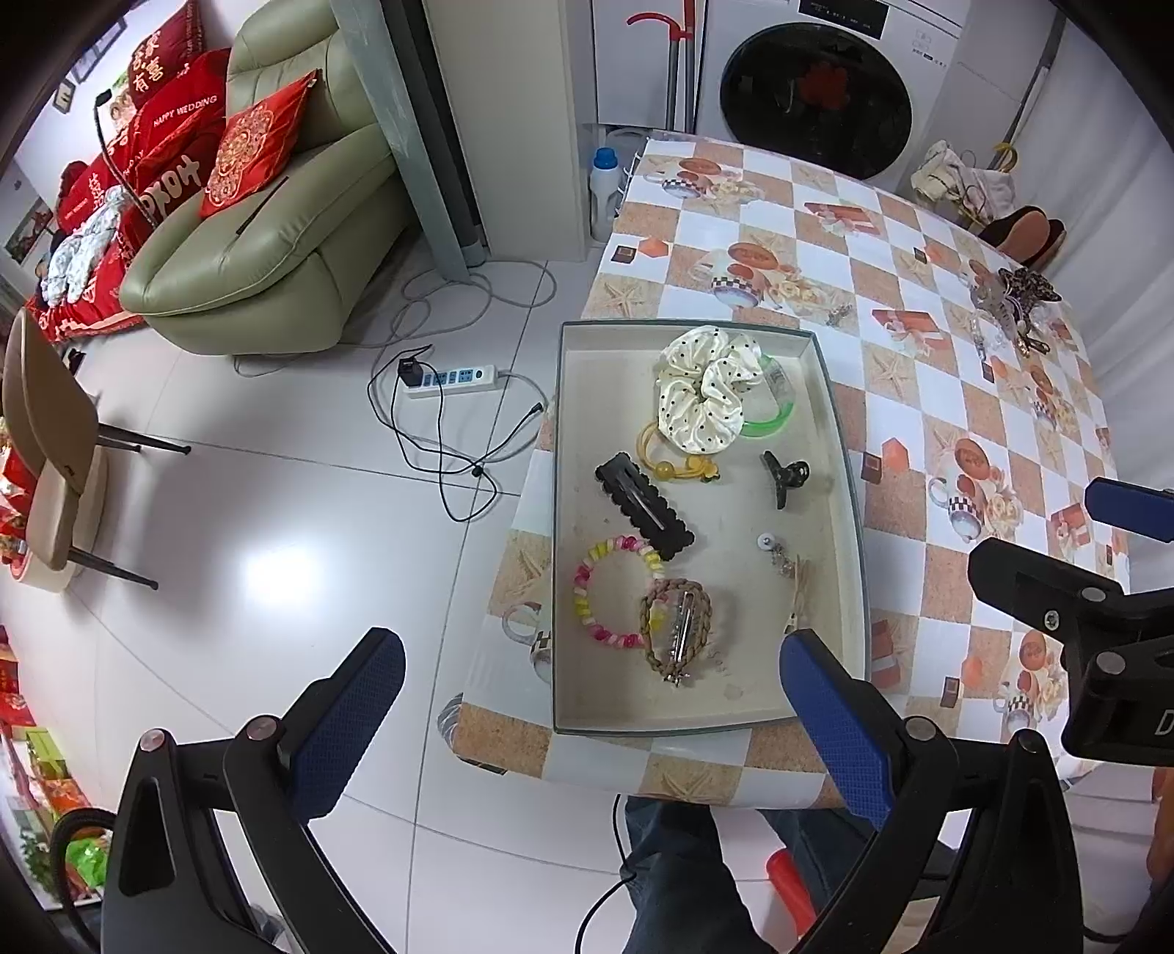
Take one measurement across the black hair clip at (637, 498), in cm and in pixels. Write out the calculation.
Real size ≈ 7.9 cm
Opposite edges: (607, 461), (680, 550)
Size in the image = √((680 - 607)² + (550 - 461)²) = 115 px
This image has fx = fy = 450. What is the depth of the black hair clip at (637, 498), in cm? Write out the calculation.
Distance = focal length · real size / size in the image = 450 · 7.9 / 115 = 30.9 cm
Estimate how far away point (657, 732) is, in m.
0.245
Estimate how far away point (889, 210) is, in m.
0.424
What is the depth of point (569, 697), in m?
0.276
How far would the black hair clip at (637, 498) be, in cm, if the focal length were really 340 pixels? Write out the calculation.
Distance = focal length · real size / size in the image = 340 · 7.9 / 115 = 23.4 cm
